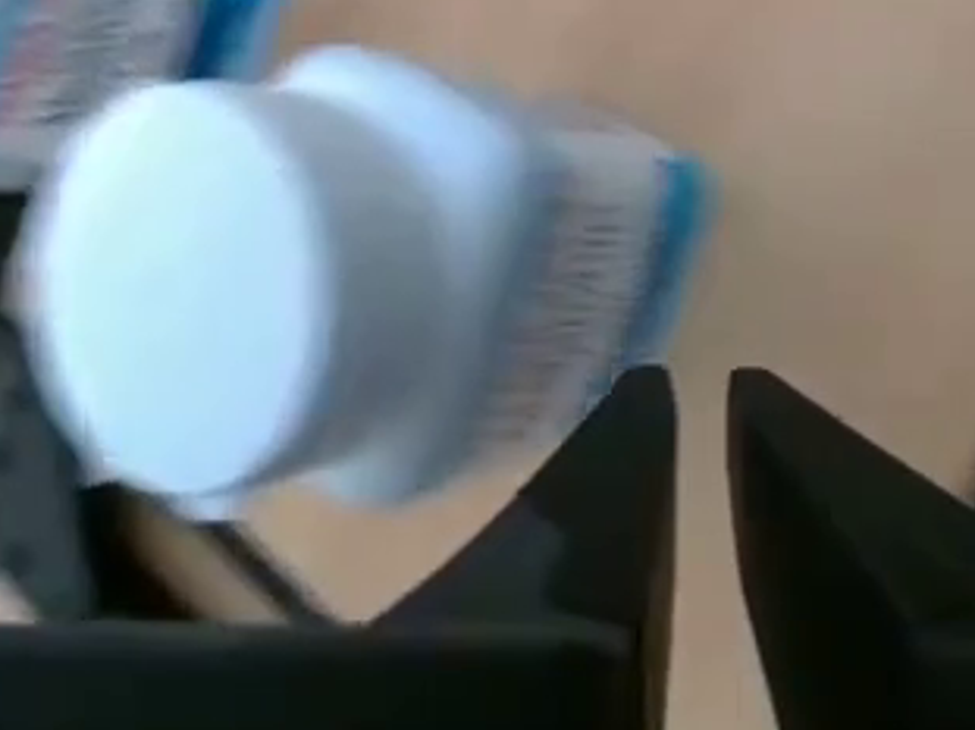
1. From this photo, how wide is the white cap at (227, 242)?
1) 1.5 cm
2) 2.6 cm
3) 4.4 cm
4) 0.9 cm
3
